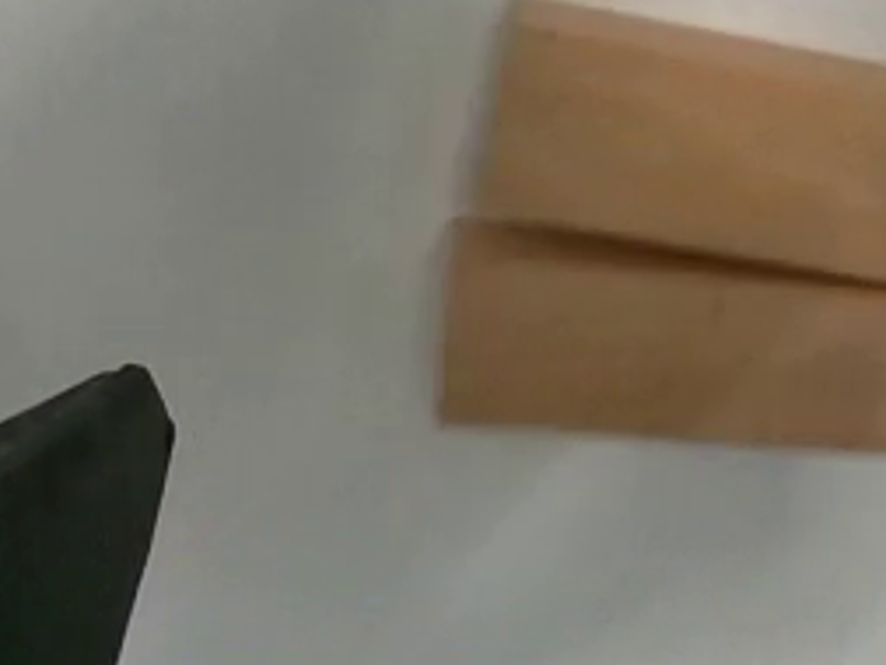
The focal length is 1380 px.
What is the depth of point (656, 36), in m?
0.166
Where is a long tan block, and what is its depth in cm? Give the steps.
Pixel: (656, 134)
Opposite edges: (767, 264), (807, 54)
Size in pixels = √((807 - 767)² + (264 - 54)²) = 214 px
True size ≈ 2.7 cm
Distance = focal length × true size / size in pixels = 1380 × 2.7 / 214 = 17.4 cm
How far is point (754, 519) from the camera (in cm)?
20.6
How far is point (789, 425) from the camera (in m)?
0.184
